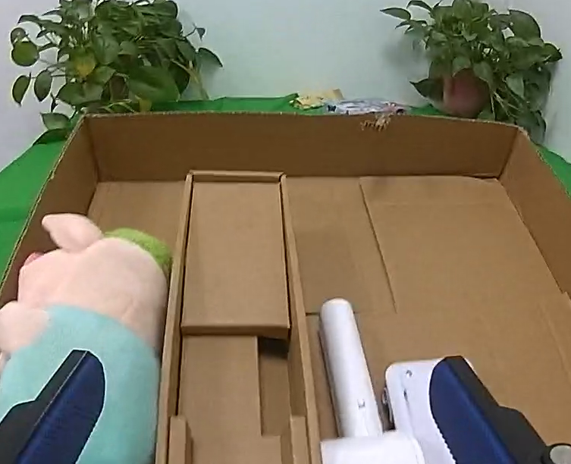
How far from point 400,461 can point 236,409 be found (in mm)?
99

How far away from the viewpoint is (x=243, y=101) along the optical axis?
1.22m

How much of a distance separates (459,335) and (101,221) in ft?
1.07

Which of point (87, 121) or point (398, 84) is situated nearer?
point (87, 121)

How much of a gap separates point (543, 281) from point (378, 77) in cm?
99.6

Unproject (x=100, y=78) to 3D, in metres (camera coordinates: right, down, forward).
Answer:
(-0.395, -0.330, 0.906)

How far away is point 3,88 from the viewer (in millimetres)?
1166

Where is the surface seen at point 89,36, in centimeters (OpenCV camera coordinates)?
(-44.9, -45.2, 94.1)

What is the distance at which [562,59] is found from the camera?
3.037 ft

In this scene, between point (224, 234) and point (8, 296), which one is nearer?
point (8, 296)

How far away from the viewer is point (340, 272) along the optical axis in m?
0.39

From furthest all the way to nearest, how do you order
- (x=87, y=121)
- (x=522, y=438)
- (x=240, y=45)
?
(x=240, y=45), (x=87, y=121), (x=522, y=438)

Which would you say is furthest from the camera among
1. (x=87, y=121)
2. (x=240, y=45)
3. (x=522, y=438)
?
(x=240, y=45)

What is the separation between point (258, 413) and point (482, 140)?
1.193 ft

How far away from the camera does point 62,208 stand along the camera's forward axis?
356 mm

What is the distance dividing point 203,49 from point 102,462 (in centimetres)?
116.6

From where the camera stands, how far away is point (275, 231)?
0.34 meters

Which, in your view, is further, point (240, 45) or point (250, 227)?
point (240, 45)

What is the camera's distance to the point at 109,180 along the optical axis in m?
0.45

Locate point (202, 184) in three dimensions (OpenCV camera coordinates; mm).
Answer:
(-66, -38, 368)

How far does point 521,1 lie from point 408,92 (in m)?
0.44

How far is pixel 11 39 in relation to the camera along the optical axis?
36.62 inches

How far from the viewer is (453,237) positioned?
0.42 meters
